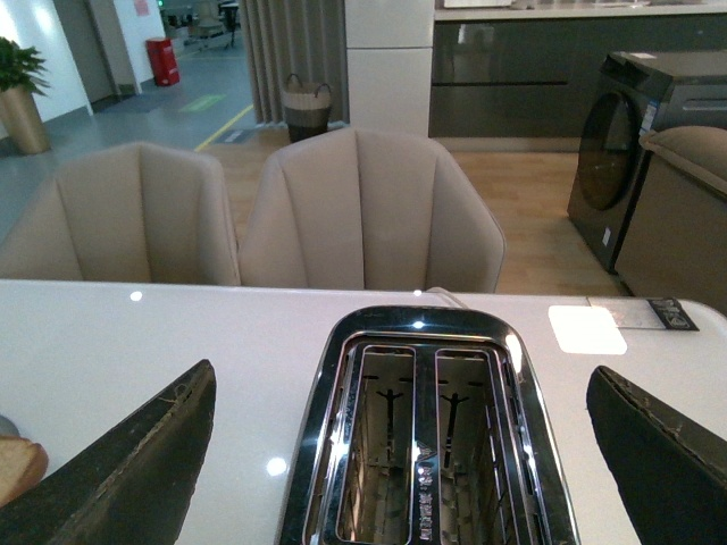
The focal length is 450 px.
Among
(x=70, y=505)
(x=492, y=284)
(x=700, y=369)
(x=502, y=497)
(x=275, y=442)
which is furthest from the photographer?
(x=492, y=284)

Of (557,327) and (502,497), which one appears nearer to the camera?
(502,497)

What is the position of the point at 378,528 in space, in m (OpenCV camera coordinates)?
(0.013, 0.215, 0.384)

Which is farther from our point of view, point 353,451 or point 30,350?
point 30,350

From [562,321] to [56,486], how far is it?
688mm

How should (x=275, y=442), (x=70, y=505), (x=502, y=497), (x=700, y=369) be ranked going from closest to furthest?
(x=70, y=505), (x=502, y=497), (x=275, y=442), (x=700, y=369)

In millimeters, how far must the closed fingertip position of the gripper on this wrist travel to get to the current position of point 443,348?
243

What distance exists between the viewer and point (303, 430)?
28.2cm

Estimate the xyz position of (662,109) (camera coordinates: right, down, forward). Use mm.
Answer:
(1131, -634, 1690)

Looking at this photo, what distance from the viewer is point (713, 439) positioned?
75 mm

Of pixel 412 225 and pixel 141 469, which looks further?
pixel 412 225

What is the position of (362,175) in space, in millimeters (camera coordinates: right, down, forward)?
(-1, -198, 881)

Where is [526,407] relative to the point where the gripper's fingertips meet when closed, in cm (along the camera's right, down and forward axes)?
(9.6, 6.0, 18.6)

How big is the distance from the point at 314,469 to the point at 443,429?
158mm

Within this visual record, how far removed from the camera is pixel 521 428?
0.276 metres

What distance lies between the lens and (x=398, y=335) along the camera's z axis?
1.122ft

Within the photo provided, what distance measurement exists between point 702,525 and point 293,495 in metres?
0.211

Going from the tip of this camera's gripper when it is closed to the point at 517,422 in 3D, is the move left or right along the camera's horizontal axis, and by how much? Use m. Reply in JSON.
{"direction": "right", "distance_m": 0.089}

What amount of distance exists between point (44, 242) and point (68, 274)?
0.072 metres

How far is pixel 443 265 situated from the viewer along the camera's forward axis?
0.903m

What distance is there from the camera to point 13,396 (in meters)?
0.562

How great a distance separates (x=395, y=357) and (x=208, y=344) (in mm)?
393

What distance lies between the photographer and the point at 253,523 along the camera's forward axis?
0.421 metres

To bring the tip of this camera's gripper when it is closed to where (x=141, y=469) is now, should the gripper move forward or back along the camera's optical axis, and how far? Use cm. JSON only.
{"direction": "back", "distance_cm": 2.9}

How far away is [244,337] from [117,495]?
60.6cm

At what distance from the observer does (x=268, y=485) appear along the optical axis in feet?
1.488

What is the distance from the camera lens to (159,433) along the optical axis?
75mm
